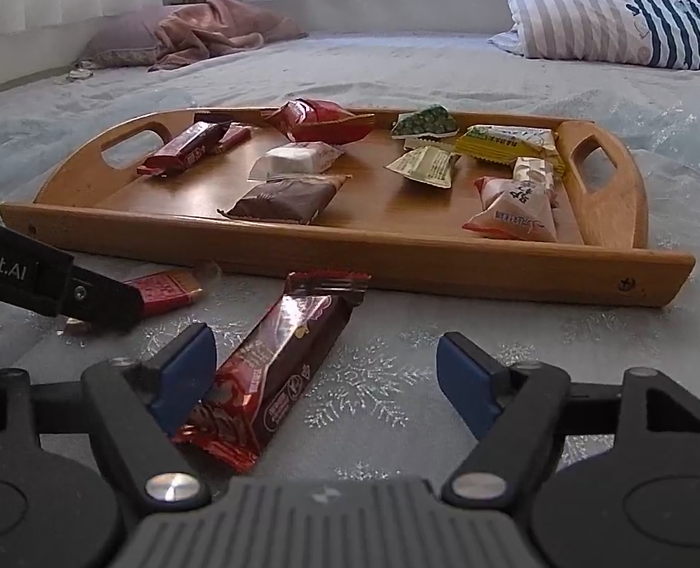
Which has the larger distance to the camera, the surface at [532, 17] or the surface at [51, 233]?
The surface at [532, 17].
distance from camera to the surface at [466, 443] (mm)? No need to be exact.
152 mm.
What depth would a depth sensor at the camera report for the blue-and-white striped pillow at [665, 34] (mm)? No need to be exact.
964 mm.
